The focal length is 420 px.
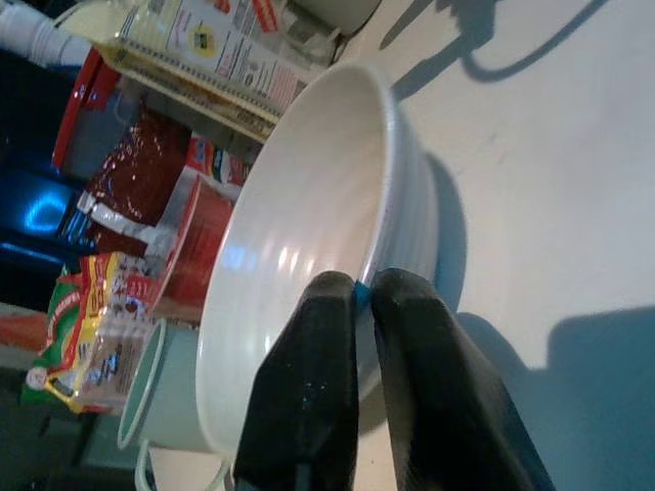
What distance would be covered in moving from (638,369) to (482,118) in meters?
0.121

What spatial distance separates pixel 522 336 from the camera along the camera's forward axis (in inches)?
5.18

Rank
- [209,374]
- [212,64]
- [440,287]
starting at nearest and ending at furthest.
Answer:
[440,287]
[209,374]
[212,64]

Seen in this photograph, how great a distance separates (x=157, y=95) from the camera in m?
0.422

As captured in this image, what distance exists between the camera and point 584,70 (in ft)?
0.473

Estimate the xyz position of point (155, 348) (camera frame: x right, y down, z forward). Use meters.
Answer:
(-0.132, 0.077, 0.313)

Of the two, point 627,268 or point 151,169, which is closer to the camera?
point 627,268

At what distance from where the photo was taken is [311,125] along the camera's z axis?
0.738ft

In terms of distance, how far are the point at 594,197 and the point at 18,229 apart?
55.8 centimetres

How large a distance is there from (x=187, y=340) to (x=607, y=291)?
0.800ft

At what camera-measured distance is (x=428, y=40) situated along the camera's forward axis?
0.253 meters

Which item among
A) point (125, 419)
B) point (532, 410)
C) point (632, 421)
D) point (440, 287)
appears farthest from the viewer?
point (125, 419)

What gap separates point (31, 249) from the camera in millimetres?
477

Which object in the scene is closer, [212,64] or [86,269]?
[212,64]

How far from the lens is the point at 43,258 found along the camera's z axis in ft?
1.576

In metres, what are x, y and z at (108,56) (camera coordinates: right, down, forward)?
(-0.189, -0.162, 0.353)

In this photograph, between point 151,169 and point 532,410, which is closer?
point 532,410

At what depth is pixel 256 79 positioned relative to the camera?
0.371m

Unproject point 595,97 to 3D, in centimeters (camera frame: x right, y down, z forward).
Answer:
(8.8, -4.9, 13.7)

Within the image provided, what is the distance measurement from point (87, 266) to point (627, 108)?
449 mm

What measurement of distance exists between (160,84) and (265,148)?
0.214 metres

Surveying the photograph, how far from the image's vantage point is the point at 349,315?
7.6 centimetres
